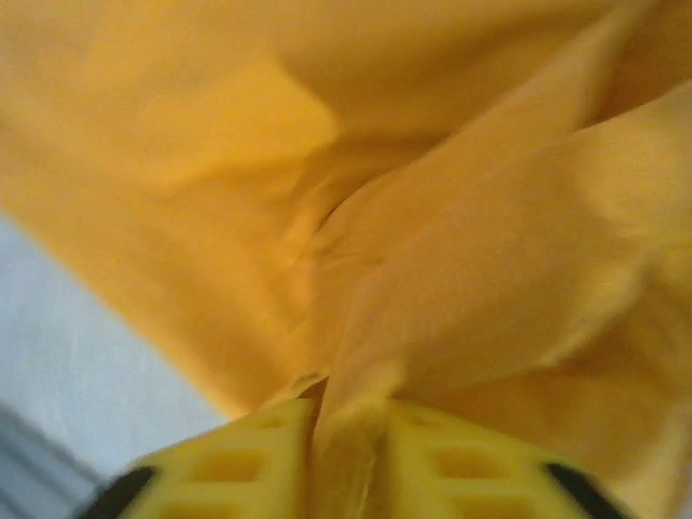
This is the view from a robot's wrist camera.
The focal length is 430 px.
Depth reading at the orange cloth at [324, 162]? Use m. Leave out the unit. 0.189
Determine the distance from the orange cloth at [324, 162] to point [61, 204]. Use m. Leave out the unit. 0.178
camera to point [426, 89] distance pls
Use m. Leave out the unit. 0.168
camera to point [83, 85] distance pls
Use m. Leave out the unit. 0.234
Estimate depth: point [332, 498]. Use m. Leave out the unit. 0.071
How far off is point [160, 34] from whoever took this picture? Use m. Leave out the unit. 0.212
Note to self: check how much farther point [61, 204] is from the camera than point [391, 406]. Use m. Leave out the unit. 0.175
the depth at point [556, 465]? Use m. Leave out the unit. 0.062
